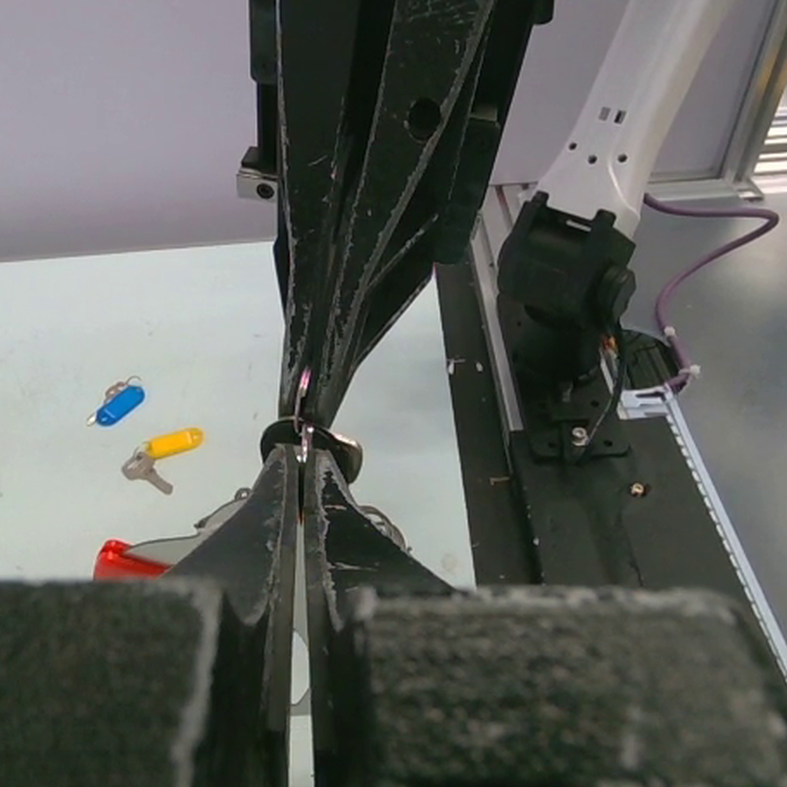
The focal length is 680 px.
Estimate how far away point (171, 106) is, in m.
0.739
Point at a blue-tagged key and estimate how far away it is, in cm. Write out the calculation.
Pixel: (126, 396)
Edge pixels: (89, 426), (139, 384)
Apparent size = √((139 − 89)² + (426 − 384)²) = 65 px
Real size ≈ 5.7 cm
Distance = focal length × real size ÷ apparent size = 680 × 5.7 ÷ 65 = 59.6 cm
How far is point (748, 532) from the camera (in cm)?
43.8
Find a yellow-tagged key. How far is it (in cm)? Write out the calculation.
Pixel: (161, 447)
Edge pixels: (145, 452), (203, 434)
Apparent size = √((203 − 145)² + (452 − 434)²) = 61 px
Real size ≈ 4.9 cm
Distance = focal length × real size ÷ apparent size = 680 × 4.9 ÷ 61 = 54.6 cm
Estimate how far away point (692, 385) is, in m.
0.534
